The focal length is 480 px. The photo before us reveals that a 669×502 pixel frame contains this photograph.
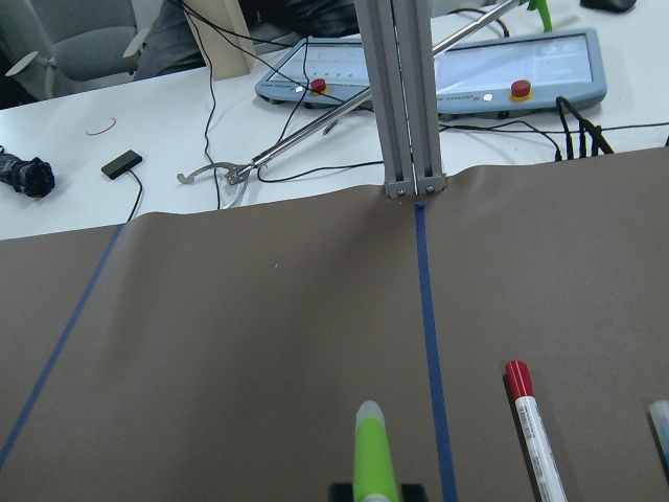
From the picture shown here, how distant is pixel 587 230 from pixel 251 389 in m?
0.358

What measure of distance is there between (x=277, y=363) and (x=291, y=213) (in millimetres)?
207

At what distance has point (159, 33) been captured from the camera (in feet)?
4.236

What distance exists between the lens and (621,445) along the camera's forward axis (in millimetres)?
340

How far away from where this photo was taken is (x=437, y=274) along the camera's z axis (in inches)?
18.86

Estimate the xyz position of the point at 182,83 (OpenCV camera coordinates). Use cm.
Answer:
(-37.5, -40.9, 118.9)

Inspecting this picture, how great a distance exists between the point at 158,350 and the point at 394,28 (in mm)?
384

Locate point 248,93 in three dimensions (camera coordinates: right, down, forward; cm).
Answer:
(-19.2, -34.5, 107.0)

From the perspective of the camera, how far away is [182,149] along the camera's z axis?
3.195 feet

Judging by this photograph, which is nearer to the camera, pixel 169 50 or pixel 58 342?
pixel 58 342

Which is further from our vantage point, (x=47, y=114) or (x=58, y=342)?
(x=47, y=114)

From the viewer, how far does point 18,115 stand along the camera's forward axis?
1.296m

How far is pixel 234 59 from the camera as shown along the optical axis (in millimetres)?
1111

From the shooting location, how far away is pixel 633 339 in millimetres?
391

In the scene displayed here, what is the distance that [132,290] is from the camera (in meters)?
0.561

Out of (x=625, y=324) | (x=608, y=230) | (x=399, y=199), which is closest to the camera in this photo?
(x=625, y=324)

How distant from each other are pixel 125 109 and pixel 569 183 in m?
1.025

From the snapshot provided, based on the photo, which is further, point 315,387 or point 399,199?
point 399,199

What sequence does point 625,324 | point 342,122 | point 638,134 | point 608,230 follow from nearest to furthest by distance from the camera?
point 625,324 < point 608,230 < point 638,134 < point 342,122

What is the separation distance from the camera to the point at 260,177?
33.37 inches

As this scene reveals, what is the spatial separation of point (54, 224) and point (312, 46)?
651 millimetres

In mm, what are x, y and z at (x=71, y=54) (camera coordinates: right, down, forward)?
(-1132, -837, 2069)

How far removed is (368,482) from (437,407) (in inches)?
9.44
